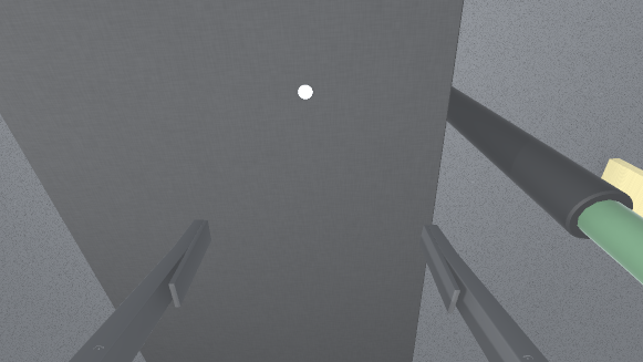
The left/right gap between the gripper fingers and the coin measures 17 mm to the left.
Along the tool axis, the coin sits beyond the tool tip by 246 mm.
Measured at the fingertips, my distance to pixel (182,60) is 298 mm.
